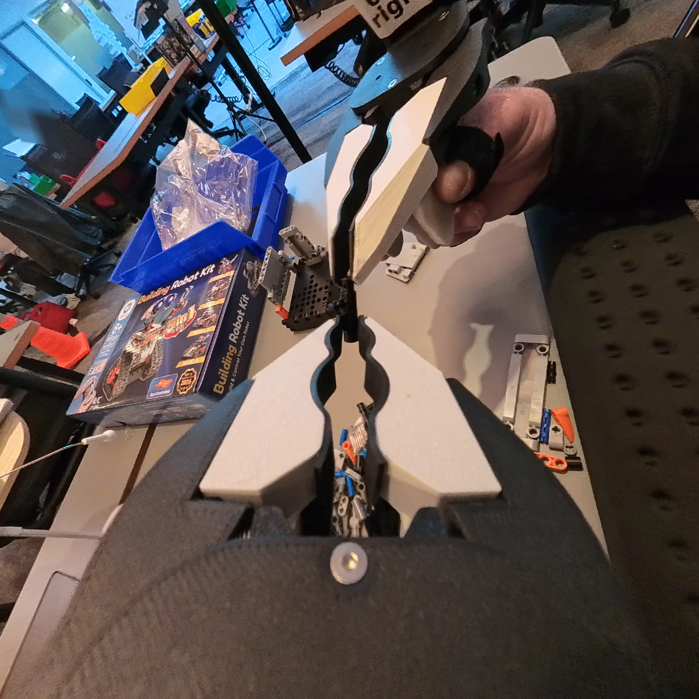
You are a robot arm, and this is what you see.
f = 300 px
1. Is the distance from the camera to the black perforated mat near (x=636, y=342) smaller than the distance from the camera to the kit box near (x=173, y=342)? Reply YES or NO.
YES
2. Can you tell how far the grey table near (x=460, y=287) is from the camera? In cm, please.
29.8 cm
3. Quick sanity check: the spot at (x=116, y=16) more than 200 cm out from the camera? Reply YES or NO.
YES
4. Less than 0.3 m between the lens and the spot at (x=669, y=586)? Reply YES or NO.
YES
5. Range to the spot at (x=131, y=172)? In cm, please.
211.1 cm
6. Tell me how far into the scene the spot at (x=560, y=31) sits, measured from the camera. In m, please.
1.525 m
